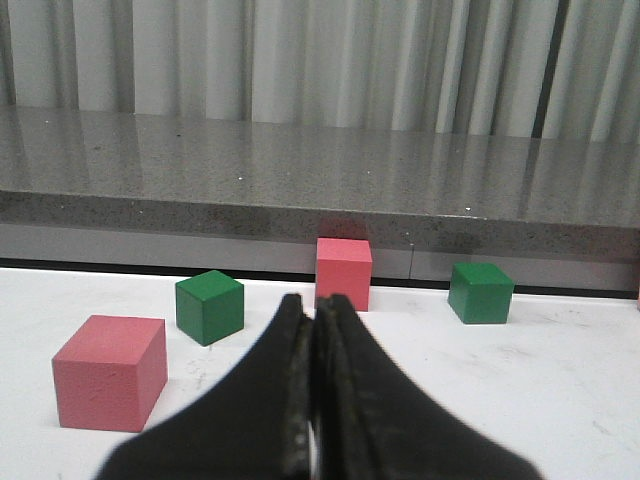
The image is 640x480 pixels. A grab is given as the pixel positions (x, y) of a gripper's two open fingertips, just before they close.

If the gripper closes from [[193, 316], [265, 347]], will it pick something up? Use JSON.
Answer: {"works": false, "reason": "finger_hits_object"}

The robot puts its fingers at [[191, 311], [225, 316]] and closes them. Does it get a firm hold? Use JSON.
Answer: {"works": false, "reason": "too_narrow"}

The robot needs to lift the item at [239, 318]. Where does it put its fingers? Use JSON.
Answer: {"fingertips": [[167, 306], [250, 321]]}

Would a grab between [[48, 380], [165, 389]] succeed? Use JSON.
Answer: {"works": true}

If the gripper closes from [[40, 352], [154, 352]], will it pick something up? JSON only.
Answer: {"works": false, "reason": "finger_hits_object"}

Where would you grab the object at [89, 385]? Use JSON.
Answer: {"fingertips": [[50, 397], [175, 355]]}

